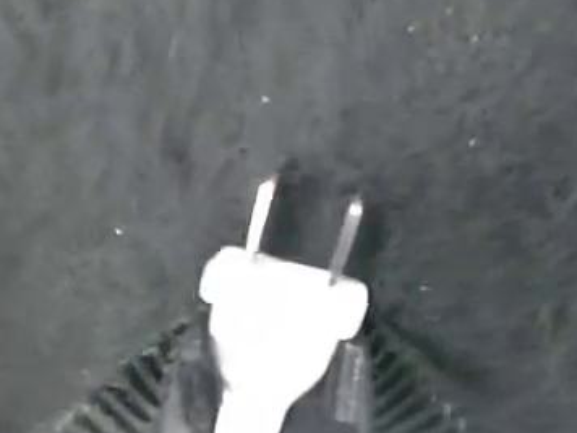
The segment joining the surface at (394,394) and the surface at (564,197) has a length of 0.040m.
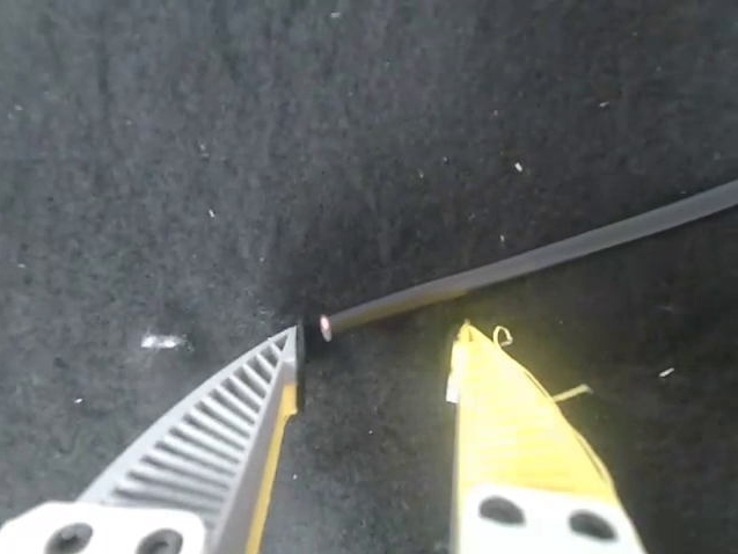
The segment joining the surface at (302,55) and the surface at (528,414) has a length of 0.081m.
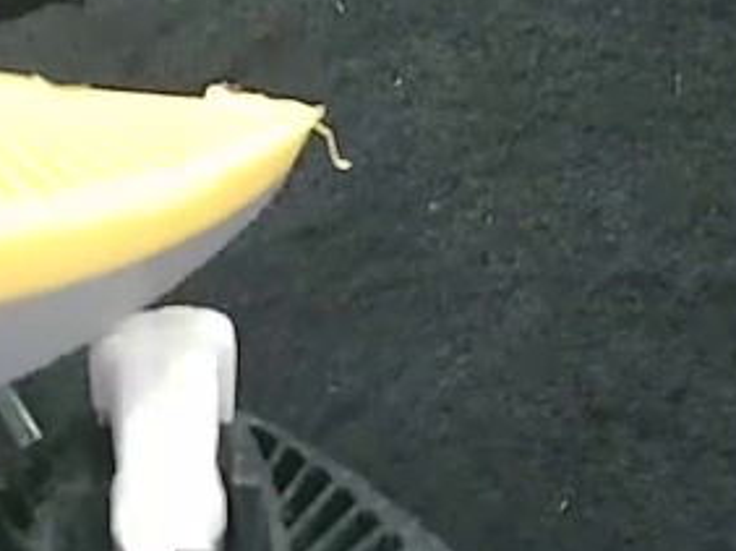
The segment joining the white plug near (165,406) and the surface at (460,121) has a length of 0.113m.
